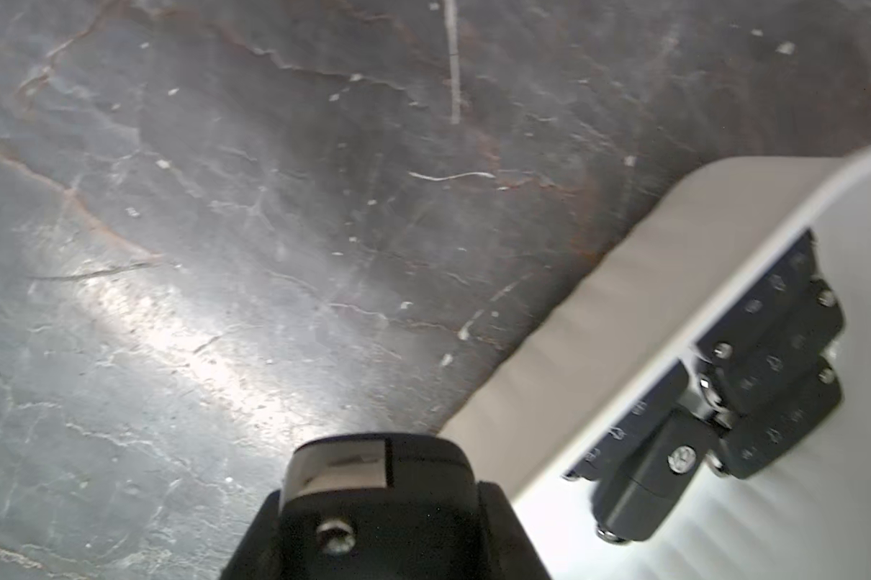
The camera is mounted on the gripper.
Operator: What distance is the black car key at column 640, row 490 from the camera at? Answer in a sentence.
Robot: In this image, the depth of the black car key at column 640, row 490 is roughly 21.4 cm.
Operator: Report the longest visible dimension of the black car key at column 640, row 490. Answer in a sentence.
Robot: The longest measurement of the black car key at column 640, row 490 is around 6.7 cm.
